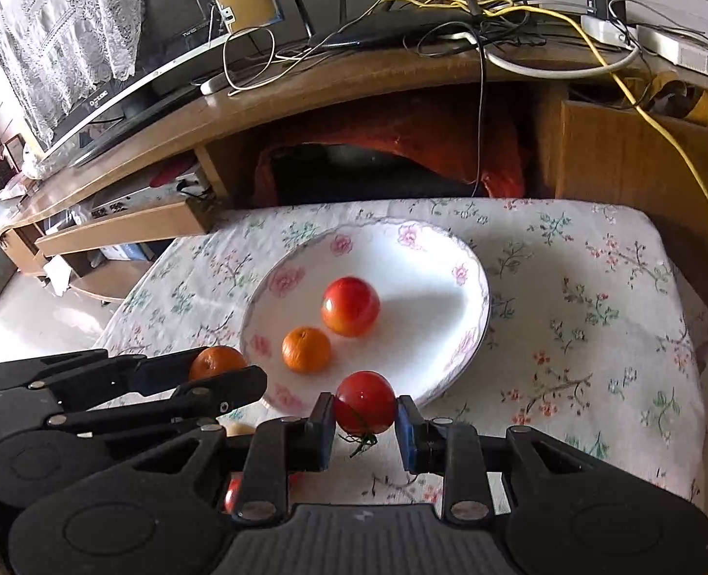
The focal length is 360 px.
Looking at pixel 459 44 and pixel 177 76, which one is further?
pixel 177 76

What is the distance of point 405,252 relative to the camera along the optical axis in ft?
0.97

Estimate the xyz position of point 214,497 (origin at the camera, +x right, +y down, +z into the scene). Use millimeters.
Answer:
(-32, 47, 68)

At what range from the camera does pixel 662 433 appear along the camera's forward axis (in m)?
0.14

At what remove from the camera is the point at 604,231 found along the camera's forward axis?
0.859 ft

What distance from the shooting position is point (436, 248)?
27.7 cm

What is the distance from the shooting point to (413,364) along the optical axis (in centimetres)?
23.6

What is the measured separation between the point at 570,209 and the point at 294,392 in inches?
11.28

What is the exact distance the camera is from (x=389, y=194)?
17.00 inches

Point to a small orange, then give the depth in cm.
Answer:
(306, 349), 24.1 cm

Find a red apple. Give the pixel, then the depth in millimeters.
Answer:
[350,306], 243 millimeters

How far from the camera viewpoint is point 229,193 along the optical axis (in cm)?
45.9

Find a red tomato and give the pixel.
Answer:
(365, 402)

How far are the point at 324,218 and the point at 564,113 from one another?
26.8 centimetres

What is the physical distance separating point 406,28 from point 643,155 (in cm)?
29.2

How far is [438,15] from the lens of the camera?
14.27 inches

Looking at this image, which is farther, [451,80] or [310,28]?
[310,28]

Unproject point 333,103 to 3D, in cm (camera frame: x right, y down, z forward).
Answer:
(-2.1, -18.4, 32.9)

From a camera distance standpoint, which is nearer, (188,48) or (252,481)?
(252,481)

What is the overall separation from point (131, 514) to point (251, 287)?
316 mm

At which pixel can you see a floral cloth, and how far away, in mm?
(579, 322), 219 mm
